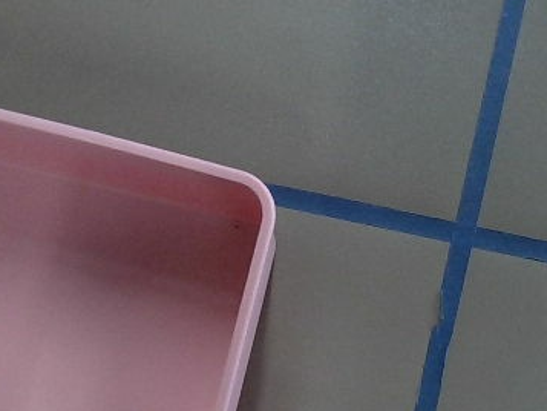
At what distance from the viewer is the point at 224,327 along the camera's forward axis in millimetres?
338

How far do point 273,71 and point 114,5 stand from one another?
8.5 cm

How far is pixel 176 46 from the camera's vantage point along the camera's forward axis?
1.172 ft

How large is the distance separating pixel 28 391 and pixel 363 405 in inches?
6.35

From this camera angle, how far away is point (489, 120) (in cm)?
33.8

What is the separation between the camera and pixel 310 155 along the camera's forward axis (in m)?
0.345

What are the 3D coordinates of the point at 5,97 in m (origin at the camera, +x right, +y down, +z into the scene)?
(-0.130, -0.052, 0.363)

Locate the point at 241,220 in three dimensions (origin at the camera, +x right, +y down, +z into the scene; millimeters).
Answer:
(-15, 7, 340)

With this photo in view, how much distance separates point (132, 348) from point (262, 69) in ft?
0.487

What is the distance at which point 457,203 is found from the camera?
0.335 m

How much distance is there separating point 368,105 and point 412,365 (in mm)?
127

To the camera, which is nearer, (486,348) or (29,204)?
(486,348)

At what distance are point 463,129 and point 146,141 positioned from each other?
15.3 cm

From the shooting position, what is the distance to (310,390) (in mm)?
333

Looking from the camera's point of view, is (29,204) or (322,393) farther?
(29,204)

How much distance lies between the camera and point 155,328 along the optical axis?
341 mm

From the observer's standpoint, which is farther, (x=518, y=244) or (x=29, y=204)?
(x=29, y=204)

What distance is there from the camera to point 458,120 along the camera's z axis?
1.113 ft

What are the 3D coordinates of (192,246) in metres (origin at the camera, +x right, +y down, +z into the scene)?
(-0.039, 0.020, 0.343)

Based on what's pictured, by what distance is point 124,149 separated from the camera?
0.247 metres

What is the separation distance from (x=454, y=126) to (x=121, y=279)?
0.176 meters
